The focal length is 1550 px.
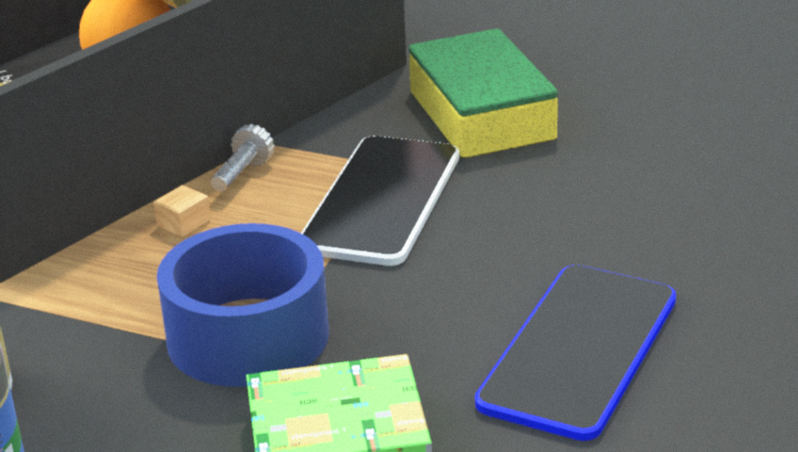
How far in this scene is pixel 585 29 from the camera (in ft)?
4.052

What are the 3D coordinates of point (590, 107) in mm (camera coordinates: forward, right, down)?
(1124, 138, -85)

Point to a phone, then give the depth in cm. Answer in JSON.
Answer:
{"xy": [381, 200], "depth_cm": 101.0}

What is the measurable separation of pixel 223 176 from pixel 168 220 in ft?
0.165

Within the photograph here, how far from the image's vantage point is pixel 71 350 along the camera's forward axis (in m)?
0.898

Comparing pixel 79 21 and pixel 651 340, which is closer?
pixel 651 340

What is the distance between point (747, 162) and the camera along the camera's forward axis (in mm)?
1049

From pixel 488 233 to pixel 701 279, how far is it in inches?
5.45

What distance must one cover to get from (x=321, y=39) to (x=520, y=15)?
0.220 meters

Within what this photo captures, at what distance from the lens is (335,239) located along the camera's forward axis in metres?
0.972

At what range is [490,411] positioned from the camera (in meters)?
0.829

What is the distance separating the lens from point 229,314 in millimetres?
838

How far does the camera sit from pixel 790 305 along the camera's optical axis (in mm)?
908

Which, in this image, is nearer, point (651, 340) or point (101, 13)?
point (651, 340)

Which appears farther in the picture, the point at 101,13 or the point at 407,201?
the point at 101,13

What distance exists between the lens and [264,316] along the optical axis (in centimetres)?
84.2

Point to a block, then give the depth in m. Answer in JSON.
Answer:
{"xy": [182, 211], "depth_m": 0.988}

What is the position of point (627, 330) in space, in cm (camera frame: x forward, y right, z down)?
(87.9, 12.9, 5.9)

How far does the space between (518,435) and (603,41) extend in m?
0.481
